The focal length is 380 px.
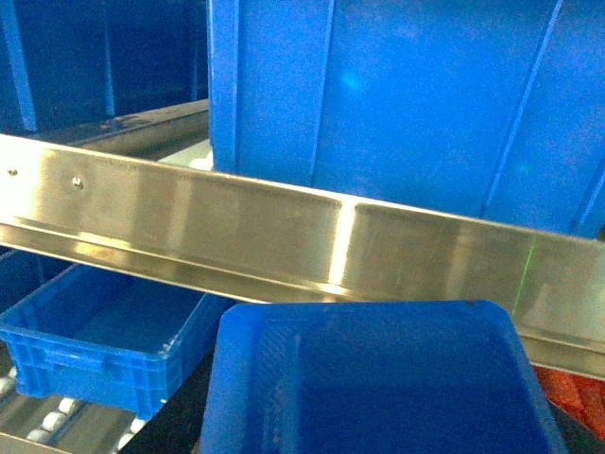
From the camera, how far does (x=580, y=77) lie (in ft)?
0.790

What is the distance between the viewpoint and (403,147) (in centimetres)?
28.1

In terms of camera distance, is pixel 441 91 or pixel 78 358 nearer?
pixel 441 91

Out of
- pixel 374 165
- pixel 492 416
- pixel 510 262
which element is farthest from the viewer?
pixel 374 165

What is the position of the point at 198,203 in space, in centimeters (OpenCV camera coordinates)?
(-7.9, -2.3, 26.8)

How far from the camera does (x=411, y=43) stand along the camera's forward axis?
0.823ft

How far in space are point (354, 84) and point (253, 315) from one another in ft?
0.764

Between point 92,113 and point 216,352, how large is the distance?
1.270ft

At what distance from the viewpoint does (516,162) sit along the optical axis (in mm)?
270

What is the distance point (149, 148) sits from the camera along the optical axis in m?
0.373

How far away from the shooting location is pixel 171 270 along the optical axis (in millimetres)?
310

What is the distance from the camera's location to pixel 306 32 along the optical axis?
261mm

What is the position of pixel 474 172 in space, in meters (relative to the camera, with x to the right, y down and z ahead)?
(0.120, -0.047, 0.279)

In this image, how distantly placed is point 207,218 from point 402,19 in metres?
0.186

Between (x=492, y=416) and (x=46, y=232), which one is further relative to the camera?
(x=46, y=232)

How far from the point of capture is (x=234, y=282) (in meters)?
0.298

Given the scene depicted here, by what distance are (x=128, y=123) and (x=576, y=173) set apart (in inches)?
14.88

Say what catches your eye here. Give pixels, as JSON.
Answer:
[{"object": "empty blue crate", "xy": [95, 331]}]
